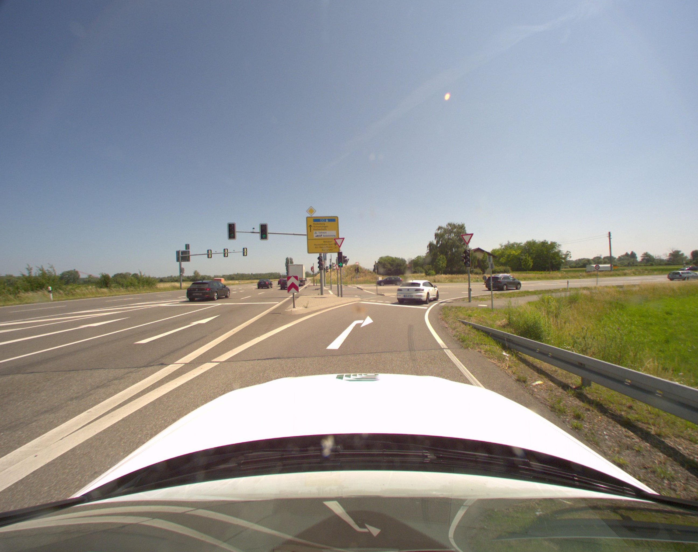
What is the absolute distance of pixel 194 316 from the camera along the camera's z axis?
36.2 ft

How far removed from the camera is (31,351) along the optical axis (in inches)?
228

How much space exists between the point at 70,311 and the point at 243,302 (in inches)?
319

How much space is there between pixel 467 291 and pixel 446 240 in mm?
49564

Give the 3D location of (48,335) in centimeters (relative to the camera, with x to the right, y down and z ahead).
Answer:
(-869, 171, 744)

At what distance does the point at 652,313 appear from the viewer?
1678 cm

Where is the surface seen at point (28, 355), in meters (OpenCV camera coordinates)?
(-6.67, 1.64, 5.35)

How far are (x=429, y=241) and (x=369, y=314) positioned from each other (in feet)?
234

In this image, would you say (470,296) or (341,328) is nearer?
(341,328)

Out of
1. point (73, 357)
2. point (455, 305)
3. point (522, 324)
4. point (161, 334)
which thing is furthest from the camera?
point (455, 305)

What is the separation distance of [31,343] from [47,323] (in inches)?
179

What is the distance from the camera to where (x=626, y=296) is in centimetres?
2148

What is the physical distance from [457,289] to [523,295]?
7332 millimetres

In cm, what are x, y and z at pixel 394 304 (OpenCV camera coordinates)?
(241, 172, 1530)

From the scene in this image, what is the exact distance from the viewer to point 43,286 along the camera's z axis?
887 inches

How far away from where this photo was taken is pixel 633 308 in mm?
18195

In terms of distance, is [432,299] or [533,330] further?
[432,299]

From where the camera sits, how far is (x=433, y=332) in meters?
7.13

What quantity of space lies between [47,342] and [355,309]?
9.79 m

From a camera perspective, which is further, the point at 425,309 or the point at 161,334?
the point at 425,309

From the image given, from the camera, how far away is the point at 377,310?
1242cm

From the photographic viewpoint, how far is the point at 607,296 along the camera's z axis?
21217 millimetres

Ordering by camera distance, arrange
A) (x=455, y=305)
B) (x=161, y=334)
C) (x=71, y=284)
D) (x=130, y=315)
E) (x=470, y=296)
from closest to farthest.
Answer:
(x=161, y=334)
(x=130, y=315)
(x=455, y=305)
(x=470, y=296)
(x=71, y=284)
